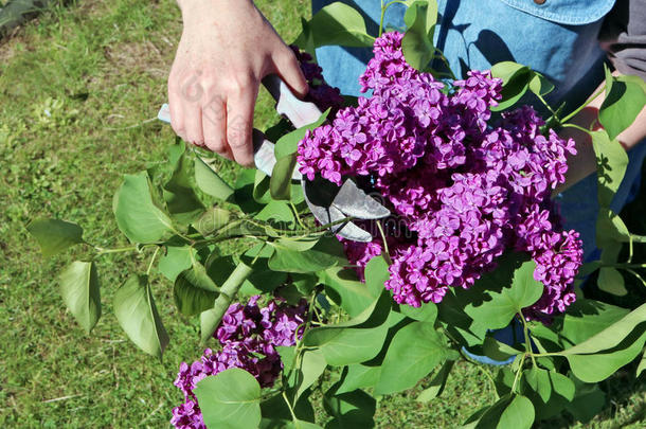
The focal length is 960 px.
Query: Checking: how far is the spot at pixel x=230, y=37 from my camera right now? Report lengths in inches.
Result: Approximately 37.1 inches.
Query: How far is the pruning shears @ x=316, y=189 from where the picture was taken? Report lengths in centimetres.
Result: Approximately 91.1 centimetres.
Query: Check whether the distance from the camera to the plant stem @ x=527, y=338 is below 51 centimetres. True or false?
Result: false
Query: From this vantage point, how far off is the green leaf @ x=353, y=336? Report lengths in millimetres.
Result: Depth: 896 millimetres.
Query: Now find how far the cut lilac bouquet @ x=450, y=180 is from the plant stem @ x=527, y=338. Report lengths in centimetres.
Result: ~17.3 centimetres
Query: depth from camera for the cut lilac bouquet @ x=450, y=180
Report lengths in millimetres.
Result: It's about 884 millimetres away.
